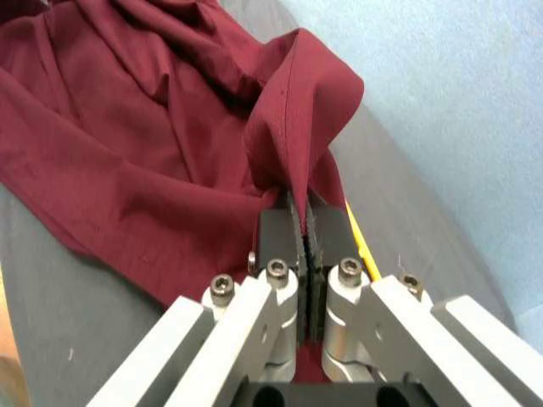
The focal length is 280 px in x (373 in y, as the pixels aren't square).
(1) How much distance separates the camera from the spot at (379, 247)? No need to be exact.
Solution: around 40 cm
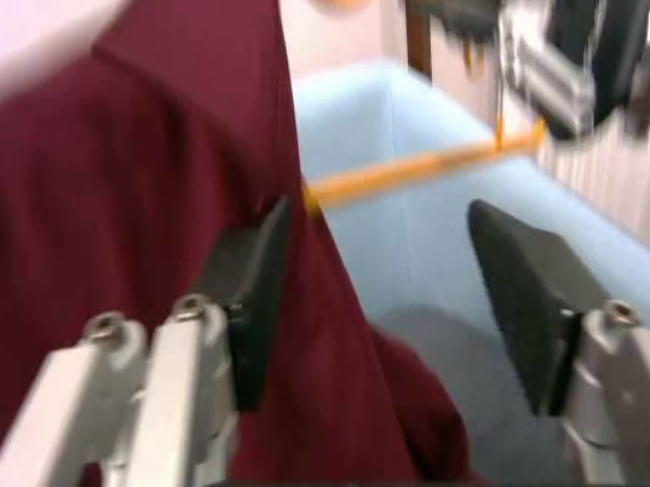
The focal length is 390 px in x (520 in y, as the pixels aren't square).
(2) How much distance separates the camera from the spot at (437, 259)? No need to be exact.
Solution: around 75 cm
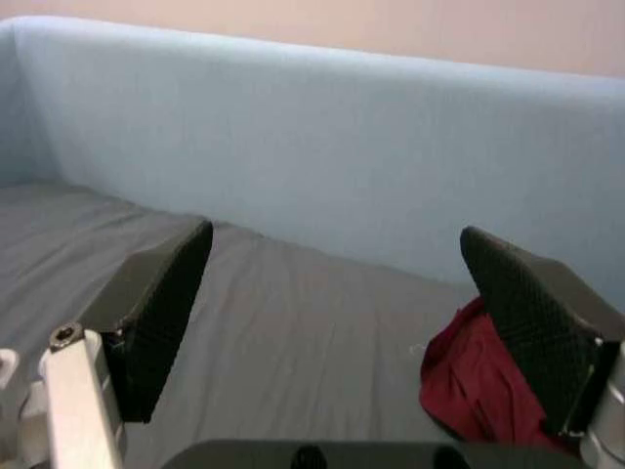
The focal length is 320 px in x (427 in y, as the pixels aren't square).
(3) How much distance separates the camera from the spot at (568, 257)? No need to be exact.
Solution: around 70 cm
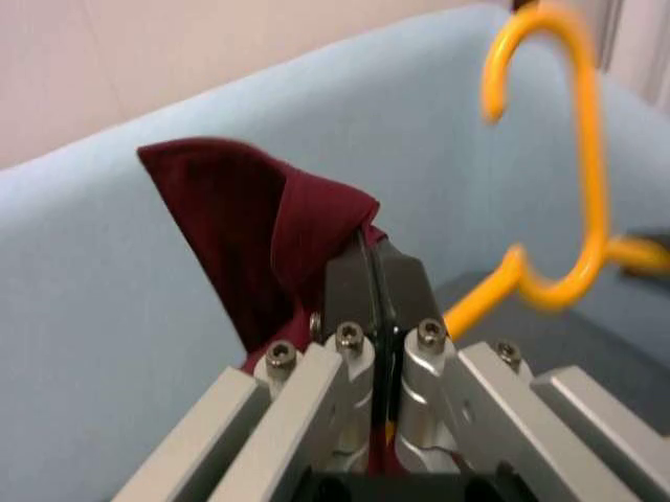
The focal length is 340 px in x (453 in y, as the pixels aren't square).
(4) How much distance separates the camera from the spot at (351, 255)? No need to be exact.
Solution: around 12 cm
